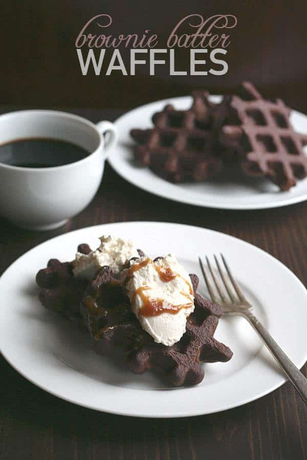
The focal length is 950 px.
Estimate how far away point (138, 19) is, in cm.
116.0
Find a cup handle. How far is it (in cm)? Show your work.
Location: (110, 131)
Edges: (104, 121), (111, 148)
Size in pixels = sqrt((111 - 104)^2 + (148 - 121)^2) = 28 px
Physical size: about 2.6 cm
Depth = focal length * physical size / size in pixels = 950 * 2.6 / 28 = 88.2 cm
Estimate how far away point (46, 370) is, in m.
0.644
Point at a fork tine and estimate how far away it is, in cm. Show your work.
Location: (234, 281)
Edges: (220, 254), (246, 302)
Size in pixels = sqrt((246 - 220)^2 + (302 - 254)^2) = 55 px
Physical size: about 4.2 cm
Depth = focal length * physical size / size in pixels = 950 * 4.2 / 55 = 72.5 cm
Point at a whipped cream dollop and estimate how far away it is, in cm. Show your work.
Location: (159, 297)
Edges: (145, 256), (175, 343)
Size in pixels = sqrt((175 - 145)^2 + (343 - 256)^2) = 92 px
Physical size: about 6.4 cm
Depth = focal length * physical size / size in pixels = 950 * 6.4 / 92 = 66.1 cm
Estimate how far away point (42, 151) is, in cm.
86.2
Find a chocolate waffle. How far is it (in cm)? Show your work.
Location: (141, 344)
Edges: (82, 305), (226, 361)
Size in pixels = sqrt((226 - 82)^2 + (361 - 305)^2) = 155 px
Physical size: about 10.7 cm
Depth = focal length * physical size / size in pixels = 950 * 10.7 / 155 = 65.6 cm
